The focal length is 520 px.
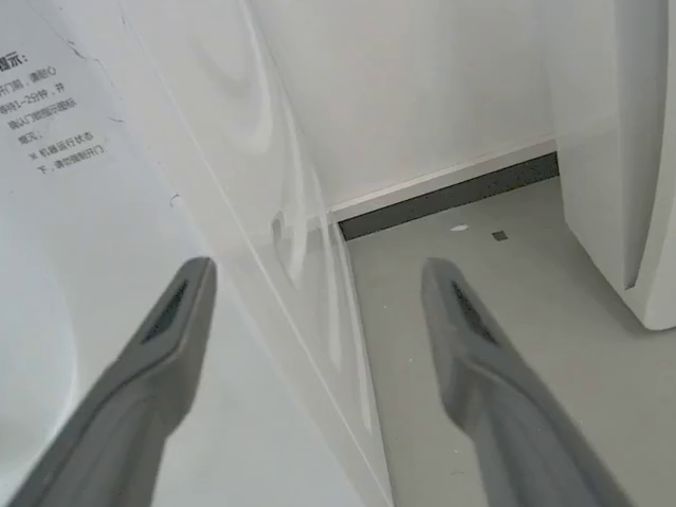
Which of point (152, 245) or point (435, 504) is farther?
point (435, 504)

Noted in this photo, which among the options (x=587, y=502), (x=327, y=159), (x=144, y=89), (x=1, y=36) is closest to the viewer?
(x=587, y=502)

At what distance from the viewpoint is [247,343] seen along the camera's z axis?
0.277 m

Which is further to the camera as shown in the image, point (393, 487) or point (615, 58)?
point (393, 487)

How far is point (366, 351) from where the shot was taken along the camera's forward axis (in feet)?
2.221

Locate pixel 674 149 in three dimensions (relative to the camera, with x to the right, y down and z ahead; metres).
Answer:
(0.268, -0.083, 0.425)

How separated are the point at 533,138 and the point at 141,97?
2.272ft

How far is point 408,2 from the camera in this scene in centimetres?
65.8

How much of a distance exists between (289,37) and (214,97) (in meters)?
0.385

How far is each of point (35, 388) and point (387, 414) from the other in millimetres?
393

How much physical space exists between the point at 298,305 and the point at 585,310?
411mm

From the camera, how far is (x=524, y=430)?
0.075m

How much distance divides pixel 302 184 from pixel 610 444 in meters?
0.405

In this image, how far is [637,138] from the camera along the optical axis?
1.510ft

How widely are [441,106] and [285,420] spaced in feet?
1.828

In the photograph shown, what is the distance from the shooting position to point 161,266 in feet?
0.794

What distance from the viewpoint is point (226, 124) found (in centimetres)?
33.7

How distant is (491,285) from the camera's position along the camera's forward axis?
707mm

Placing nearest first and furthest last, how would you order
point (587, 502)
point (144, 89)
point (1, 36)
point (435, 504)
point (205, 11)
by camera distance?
1. point (587, 502)
2. point (1, 36)
3. point (144, 89)
4. point (205, 11)
5. point (435, 504)

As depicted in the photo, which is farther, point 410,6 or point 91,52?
point 410,6

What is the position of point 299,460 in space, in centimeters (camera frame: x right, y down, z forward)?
(-2.5, 13.8, 34.7)

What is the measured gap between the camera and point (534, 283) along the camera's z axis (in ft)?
2.263

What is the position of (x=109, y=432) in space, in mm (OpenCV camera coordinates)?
(-31, 24, 69)
